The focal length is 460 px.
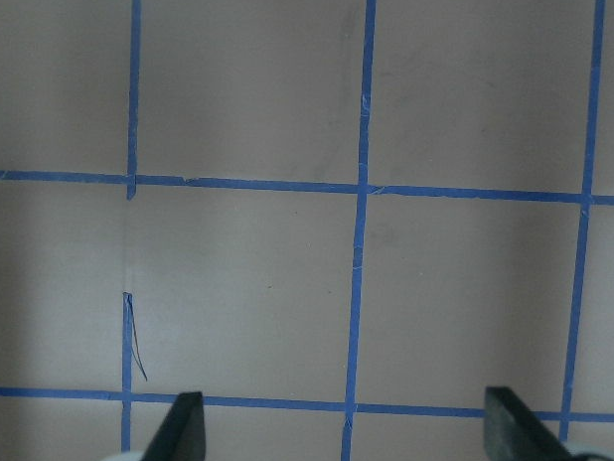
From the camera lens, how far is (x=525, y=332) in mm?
500

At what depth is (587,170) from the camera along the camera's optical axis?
487 mm

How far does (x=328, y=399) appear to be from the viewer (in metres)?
0.507

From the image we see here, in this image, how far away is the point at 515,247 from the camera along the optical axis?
493 mm

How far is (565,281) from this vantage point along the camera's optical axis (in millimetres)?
496

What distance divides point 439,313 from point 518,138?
0.202 m

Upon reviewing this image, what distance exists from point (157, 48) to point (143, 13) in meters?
0.038

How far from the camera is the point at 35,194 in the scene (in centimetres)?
49.3

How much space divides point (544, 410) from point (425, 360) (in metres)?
0.144

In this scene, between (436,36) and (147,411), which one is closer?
(436,36)

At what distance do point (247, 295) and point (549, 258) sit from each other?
12.85 inches

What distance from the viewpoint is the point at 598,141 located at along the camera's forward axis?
0.484 m

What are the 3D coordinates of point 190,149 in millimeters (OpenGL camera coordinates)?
(-123, 85, -488)

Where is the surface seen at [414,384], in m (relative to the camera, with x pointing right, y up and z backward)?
(0.118, -0.169, -0.505)

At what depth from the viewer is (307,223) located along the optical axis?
493 millimetres

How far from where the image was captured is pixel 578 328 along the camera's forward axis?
0.499 m

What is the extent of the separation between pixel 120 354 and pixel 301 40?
388 millimetres

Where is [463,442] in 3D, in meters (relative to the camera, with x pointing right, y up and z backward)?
(0.173, -0.235, -0.509)

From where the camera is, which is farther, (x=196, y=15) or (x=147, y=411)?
(x=147, y=411)

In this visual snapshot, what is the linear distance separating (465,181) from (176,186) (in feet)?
1.004
